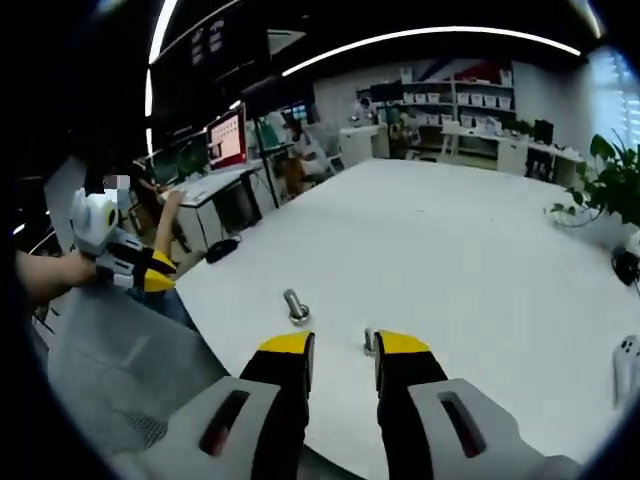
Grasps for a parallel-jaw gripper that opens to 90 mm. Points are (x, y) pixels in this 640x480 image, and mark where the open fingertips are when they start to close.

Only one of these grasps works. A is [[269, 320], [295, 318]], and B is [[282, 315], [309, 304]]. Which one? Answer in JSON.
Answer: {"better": "B", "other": "misses"}

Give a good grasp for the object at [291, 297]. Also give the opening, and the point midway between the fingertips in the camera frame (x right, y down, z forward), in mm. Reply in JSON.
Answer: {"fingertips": [[283, 313], [306, 299]], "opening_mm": 43, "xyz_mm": [-64, 107, 317]}

